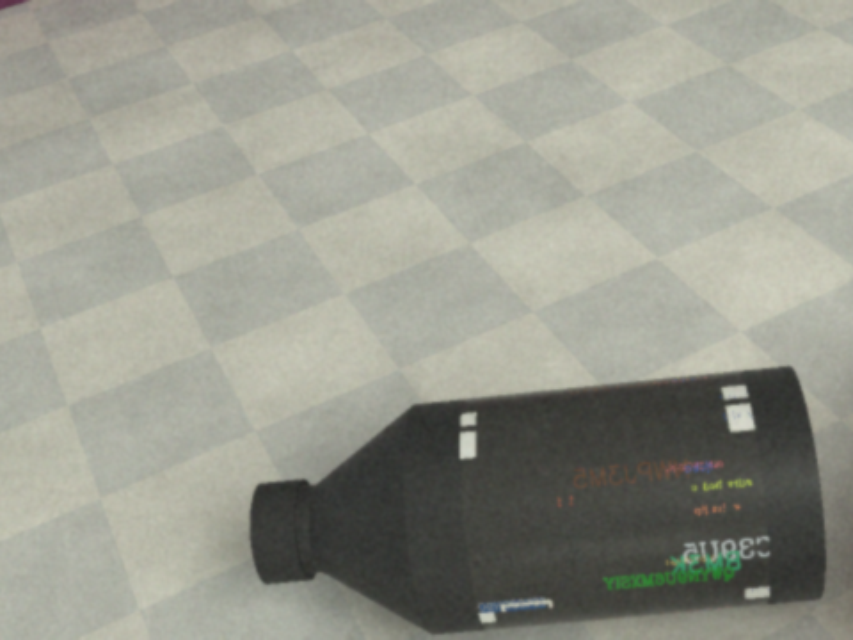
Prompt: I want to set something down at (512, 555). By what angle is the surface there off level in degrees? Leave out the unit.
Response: 63

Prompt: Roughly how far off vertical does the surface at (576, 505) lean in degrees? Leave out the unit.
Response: 47

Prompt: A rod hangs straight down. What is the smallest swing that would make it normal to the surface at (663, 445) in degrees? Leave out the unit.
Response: 20

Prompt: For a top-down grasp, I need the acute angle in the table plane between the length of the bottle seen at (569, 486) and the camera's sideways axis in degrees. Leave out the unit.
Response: 3

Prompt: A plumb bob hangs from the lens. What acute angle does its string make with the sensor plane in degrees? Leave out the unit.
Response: 38

